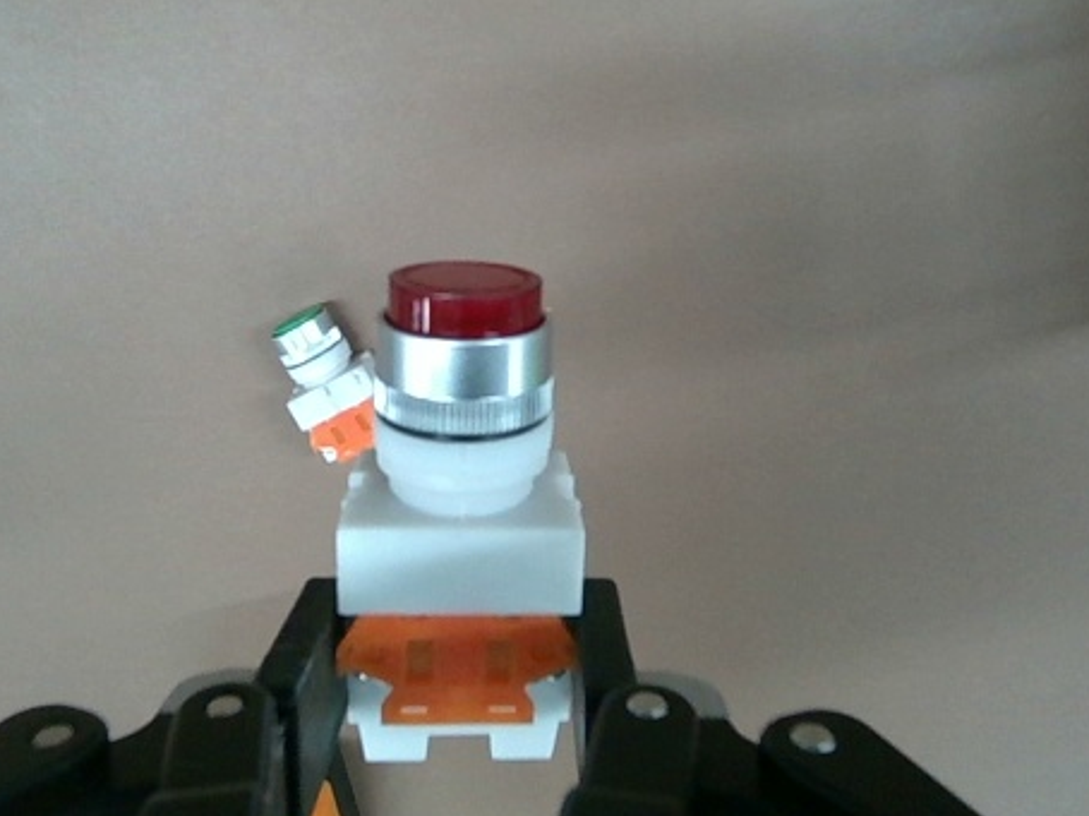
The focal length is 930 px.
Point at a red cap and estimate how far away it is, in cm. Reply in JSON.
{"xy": [447, 301], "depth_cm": 13.9}
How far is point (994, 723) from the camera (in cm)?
48.1
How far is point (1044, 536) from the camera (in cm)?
45.7
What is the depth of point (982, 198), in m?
0.42
